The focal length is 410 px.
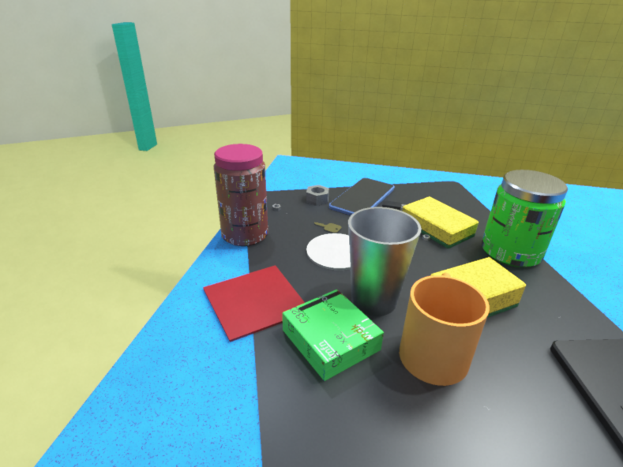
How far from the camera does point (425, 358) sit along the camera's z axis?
39.6 cm

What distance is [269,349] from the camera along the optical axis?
1.451ft

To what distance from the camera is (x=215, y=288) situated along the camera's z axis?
52.1 cm

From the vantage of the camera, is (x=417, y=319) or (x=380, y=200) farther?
(x=380, y=200)

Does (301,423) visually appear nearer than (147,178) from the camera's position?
Yes

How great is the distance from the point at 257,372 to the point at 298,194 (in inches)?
15.91

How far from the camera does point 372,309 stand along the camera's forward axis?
483 millimetres

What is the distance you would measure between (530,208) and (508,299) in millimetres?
126

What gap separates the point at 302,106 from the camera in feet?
3.35

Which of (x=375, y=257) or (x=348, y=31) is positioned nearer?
(x=375, y=257)

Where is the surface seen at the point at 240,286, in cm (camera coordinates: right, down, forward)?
(-9.1, 6.9, 52.4)

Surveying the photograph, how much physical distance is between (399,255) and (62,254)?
1995mm

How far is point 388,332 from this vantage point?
18.37 inches

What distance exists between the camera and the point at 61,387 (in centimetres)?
133.2

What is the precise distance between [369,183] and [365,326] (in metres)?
0.40

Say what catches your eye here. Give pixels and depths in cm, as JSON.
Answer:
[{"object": "nut", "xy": [317, 195], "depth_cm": 71.1}, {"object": "phone", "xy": [362, 196], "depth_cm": 73.9}, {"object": "sponge", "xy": [442, 222], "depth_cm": 62.5}, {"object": "mug", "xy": [439, 340], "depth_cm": 37.7}]

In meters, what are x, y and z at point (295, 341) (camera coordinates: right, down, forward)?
(-0.017, 0.117, 0.442)

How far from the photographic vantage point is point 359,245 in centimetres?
43.7
